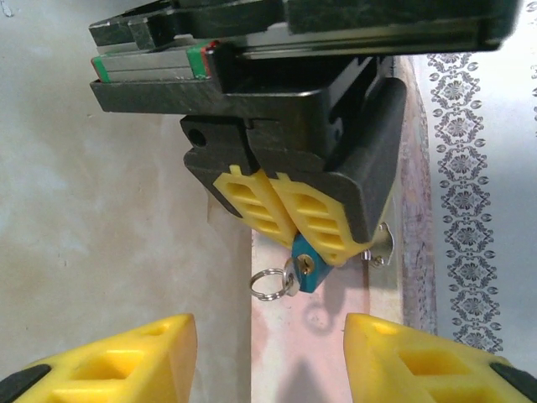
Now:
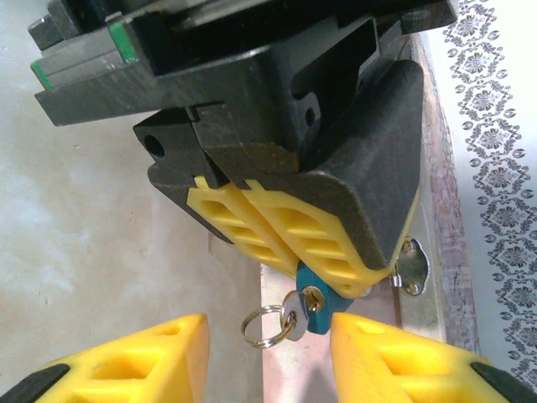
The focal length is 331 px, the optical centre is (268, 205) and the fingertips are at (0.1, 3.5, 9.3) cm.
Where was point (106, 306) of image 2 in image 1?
[118, 270]
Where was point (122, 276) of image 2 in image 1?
[132, 242]
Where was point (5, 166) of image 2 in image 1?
[25, 132]
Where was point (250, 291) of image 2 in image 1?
[242, 260]
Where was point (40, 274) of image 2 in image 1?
[59, 238]
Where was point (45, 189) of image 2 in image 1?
[62, 157]
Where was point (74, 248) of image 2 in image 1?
[89, 215]
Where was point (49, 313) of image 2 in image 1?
[67, 275]
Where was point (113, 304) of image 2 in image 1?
[124, 268]
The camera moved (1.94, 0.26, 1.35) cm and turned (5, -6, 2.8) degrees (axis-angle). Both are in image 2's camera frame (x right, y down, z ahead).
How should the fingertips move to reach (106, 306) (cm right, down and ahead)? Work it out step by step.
Match in image 1: (118, 270)
Lens distortion: small
With the camera's turn undone = (118, 270) rotated by (-5, 6, -2.8) degrees = (159, 304)
Disparity in x = 159 - 106 = 53 px
Pixels from centre = 159 - 268 = -109 px
Depth = (focal length * move right - pixels from centre * move ahead) / disparity = (331 * 1.94 - (-109) * 1.35) / 53 = (642.14 - (-147.15)) / 53 = 789.29 / 53 = 14.9 cm
Right of the camera = (x - centre x) * depth / focal length = (106 - 268) * 14.9 / 331 = -7.3 cm
Down from the camera = (y - centre y) * depth / focal length = (306 - 205) * 14.9 / 331 = 4.5 cm
Offset = (right, down, depth) - fingertips = (-7.3, 4.5, 14.9) - (0.1, 3.5, 9.3) = (-7.4, 1.0, 5.6) cm
Between the fingers? no
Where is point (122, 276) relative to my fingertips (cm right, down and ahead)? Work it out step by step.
Match in image 1: (132, 242)
Lens distortion: small
With the camera's turn undone = (132, 242) rotated by (-5, 6, -2.8) degrees = (172, 275)
Disparity in x = 172 - 122 = 50 px
Pixels from centre = 172 - 268 = -96 px
Depth = (focal length * move right - pixels from centre * move ahead) / disparity = (331 * 1.94 - (-96) * 1.35) / 50 = (642.14 - (-129.6)) / 50 = 771.74 / 50 = 15.4 cm
Right of the camera = (x - centre x) * depth / focal length = (122 - 268) * 15.4 / 331 = -6.8 cm
Down from the camera = (y - centre y) * depth / focal length = (276 - 205) * 15.4 / 331 = 3.3 cm
Offset = (right, down, depth) - fingertips = (-6.8, 3.3, 15.4) - (0.1, 3.5, 9.3) = (-6.9, -0.2, 6.1) cm
Between the fingers? no
